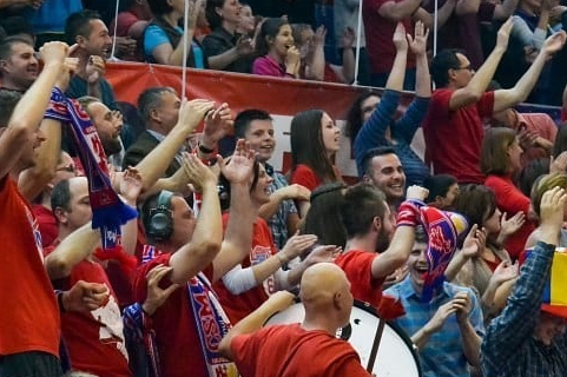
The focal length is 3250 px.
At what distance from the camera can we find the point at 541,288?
43.5 ft

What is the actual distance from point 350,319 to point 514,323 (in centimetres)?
92

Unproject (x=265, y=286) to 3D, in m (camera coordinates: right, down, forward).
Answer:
(-0.07, 0.41, 13.59)

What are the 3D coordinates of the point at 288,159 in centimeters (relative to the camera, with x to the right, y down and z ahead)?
(3, -16, 1854)

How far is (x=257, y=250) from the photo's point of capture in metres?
13.9

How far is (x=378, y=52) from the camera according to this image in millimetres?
22236

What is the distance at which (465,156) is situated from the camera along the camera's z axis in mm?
19374

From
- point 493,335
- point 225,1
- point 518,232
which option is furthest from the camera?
point 225,1

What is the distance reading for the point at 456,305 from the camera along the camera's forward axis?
13572 mm

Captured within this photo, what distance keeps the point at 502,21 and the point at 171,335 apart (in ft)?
39.3

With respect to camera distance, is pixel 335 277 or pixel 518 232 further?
pixel 518 232

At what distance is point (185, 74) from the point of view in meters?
18.2

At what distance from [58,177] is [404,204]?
56.2 inches

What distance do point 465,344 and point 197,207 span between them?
132cm

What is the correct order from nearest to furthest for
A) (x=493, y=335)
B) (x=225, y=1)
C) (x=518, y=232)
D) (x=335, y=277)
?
(x=335, y=277) < (x=493, y=335) < (x=518, y=232) < (x=225, y=1)

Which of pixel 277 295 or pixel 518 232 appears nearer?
pixel 277 295

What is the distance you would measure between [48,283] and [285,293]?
1.73 m

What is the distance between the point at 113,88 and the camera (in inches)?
702

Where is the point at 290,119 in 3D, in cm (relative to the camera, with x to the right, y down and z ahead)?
(4, -40, 1906)

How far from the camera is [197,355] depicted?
1251cm

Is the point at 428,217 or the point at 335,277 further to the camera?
the point at 428,217

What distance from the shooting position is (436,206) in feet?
54.0

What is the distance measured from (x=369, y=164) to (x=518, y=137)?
2.35 m
